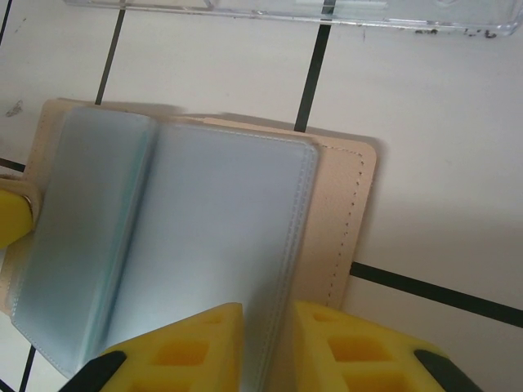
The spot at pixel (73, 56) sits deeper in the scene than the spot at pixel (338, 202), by 6.3 centimeters.
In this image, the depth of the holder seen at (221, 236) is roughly 10.4 centimeters.
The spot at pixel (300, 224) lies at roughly 9.7 centimeters from the camera.
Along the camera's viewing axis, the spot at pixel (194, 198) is 10.9 centimeters out.
